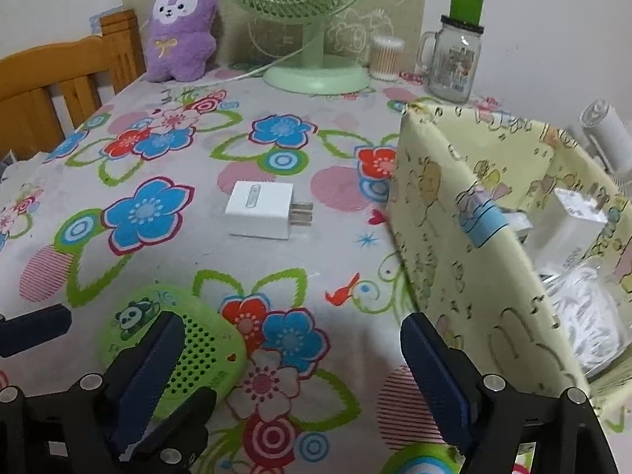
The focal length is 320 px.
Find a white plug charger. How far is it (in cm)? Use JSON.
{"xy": [263, 210], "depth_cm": 21.9}
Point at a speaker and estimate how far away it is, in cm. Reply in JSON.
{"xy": [196, 343], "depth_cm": 16.6}
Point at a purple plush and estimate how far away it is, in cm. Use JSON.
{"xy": [183, 26], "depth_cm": 42.5}
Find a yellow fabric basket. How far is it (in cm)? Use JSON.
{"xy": [450, 239], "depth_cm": 13.9}
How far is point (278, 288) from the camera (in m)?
0.203
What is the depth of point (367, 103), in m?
0.411
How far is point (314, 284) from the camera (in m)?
0.205
